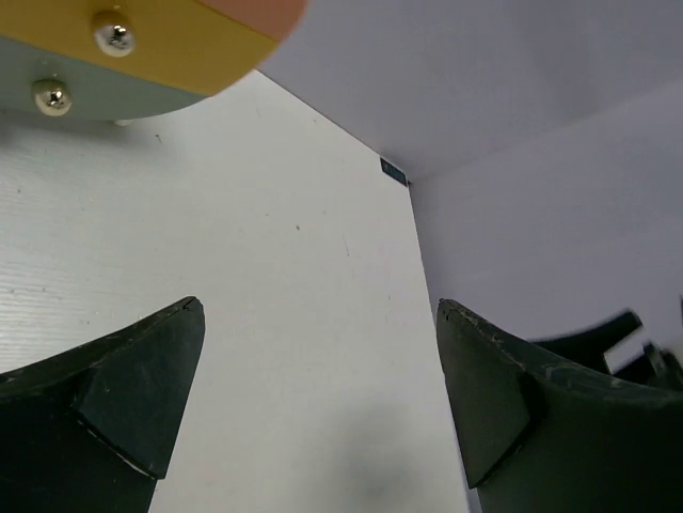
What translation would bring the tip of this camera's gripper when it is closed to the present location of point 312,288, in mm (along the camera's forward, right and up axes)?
(395, -22, -19)

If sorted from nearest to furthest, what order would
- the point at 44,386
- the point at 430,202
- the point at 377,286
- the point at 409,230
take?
the point at 44,386, the point at 377,286, the point at 409,230, the point at 430,202

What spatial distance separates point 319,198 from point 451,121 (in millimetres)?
312

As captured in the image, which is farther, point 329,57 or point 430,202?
point 430,202

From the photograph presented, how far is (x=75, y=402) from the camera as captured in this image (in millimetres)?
77

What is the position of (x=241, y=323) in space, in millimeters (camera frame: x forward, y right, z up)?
(433, -95, -65)

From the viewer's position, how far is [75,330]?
30.3 centimetres

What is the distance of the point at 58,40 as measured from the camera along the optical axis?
0.760 feet

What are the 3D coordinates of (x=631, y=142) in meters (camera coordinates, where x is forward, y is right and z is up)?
(0.731, 0.526, 0.208)

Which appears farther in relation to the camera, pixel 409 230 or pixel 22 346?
pixel 409 230

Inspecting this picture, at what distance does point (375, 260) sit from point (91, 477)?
2.068ft

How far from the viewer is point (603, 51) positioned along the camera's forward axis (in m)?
0.620

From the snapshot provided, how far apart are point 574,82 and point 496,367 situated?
2.495 ft

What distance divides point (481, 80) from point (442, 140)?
163mm

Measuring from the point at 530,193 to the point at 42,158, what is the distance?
791mm

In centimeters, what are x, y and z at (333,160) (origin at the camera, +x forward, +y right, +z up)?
(67.6, 0.0, 16.0)

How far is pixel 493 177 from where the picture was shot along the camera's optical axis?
864mm

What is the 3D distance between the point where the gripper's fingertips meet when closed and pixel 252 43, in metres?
0.220

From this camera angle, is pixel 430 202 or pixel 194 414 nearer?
pixel 194 414

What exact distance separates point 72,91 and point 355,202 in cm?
47.1

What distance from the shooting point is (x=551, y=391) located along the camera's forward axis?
0.229 ft

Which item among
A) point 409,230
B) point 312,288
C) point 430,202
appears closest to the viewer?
point 312,288

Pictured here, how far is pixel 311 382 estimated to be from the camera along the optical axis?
0.495m

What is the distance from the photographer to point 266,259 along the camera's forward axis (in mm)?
487

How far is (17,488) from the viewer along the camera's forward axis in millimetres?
67

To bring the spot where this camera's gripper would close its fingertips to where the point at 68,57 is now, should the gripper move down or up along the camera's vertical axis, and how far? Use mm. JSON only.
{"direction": "up", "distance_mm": 138}

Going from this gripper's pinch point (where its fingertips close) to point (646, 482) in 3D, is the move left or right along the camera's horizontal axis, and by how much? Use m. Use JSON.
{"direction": "right", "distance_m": 0.045}
